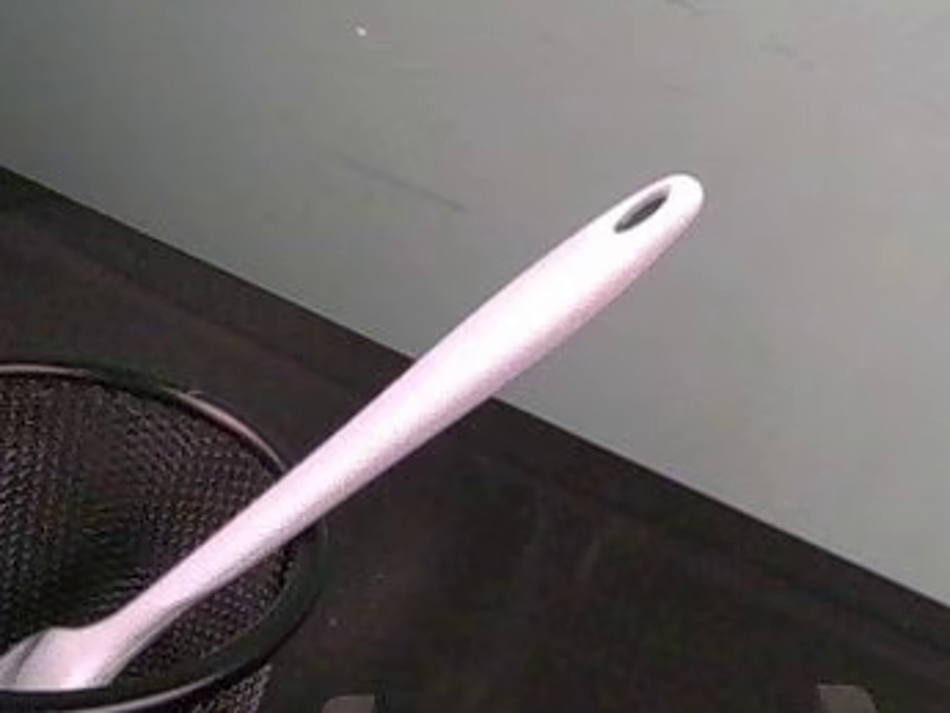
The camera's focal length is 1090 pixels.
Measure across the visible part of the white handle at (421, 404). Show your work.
True size ~ 13.2 cm
Endpoints: (125, 641), (697, 184)
Size in pixels = sqrt((697 - 125)**2 + (641 - 184)**2) = 732 px
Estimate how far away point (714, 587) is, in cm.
37.9
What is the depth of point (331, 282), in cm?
81.6
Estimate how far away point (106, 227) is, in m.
0.464
